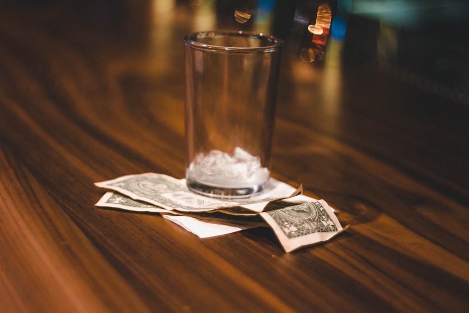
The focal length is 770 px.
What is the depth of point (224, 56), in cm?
51.4
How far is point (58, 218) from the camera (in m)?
0.472
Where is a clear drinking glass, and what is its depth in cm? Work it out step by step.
Position in the image: (229, 111)
Edge pixels: (226, 197), (233, 31)
Span in the image = √((233 − 226)² + (197 − 31)²) = 166 px
True span ≈ 11.5 cm
Depth = focal length × true span / span in the image = 770 × 11.5 / 166 = 53.3 cm
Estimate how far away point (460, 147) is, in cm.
64.7
